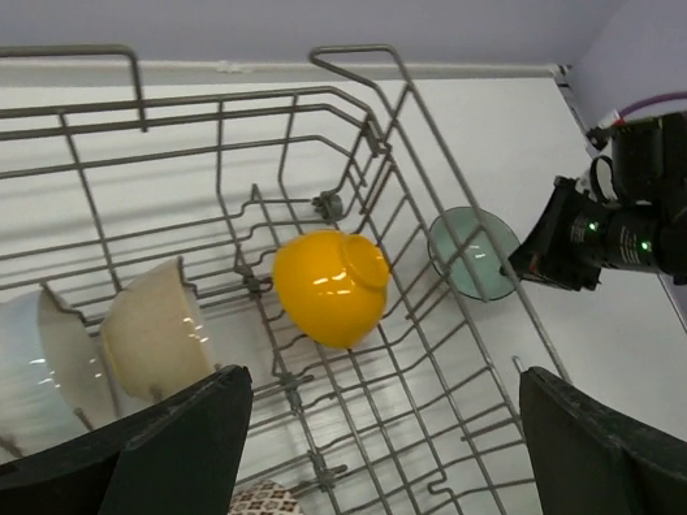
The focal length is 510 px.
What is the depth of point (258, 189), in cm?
54.1
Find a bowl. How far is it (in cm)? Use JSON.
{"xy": [329, 272], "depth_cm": 41.1}
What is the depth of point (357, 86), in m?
0.65
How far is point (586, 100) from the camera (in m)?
0.83
